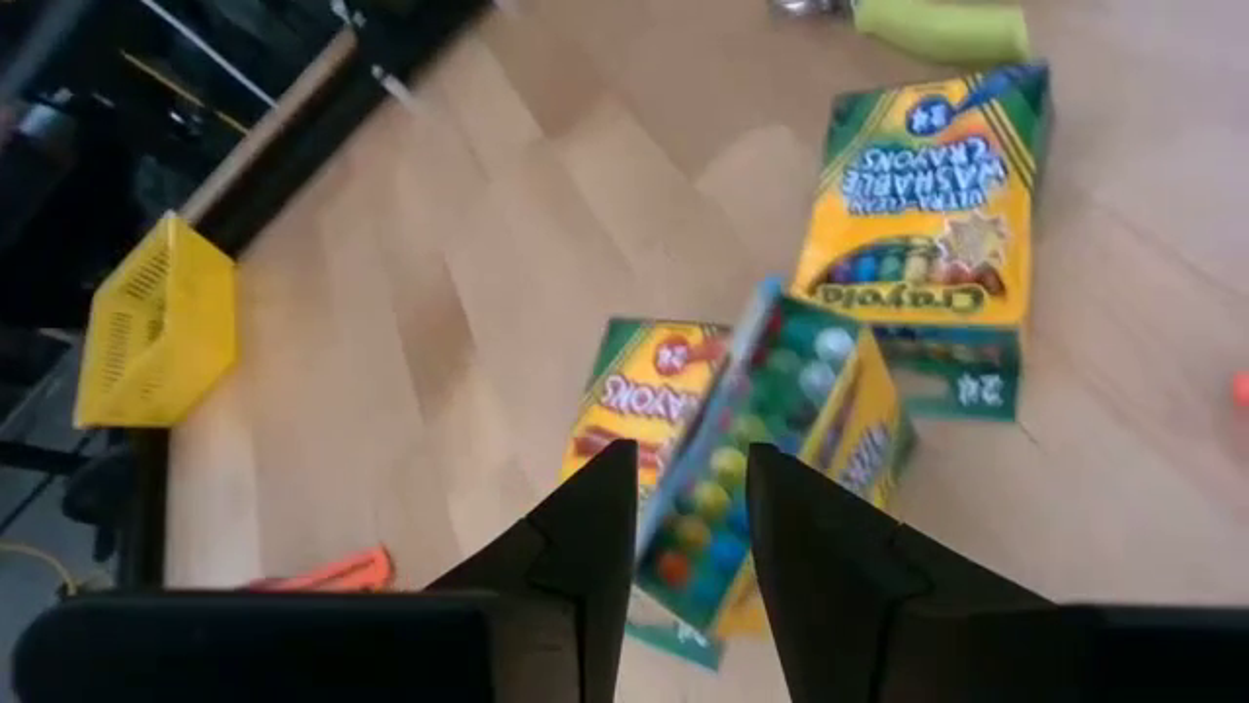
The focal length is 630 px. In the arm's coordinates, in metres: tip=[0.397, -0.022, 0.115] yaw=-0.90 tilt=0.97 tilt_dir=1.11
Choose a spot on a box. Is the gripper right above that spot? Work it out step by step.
Box: at (918, 250)
Going straight down, the gripper lands at: (728, 492)
Offset right in the picture ≈ 0.039 m
Offset up in the picture ≈ 0.093 m
Picture right, in the arm's axes = (cos(yaw), sin(yaw)) = (cos(-0.90), sin(-0.90)) = (0.622, -0.783)
Picture up, in the arm's axes = (-sin(yaw), cos(yaw)) = (0.783, 0.622)
Move = offset right × picture right + offset up × picture up = 0.039 × (0.622, -0.783) + 0.093 × (0.783, 0.622) = (0.097, 0.027) m
New position = tip + move = (0.397, -0.022) + (0.097, 0.027) = (0.494, 0.005) m
Distance to move = √(0.097² + 0.027²) = 0.101 m
Lined up (within 0.02 m)? 0.101 ≥ 0.02, so no
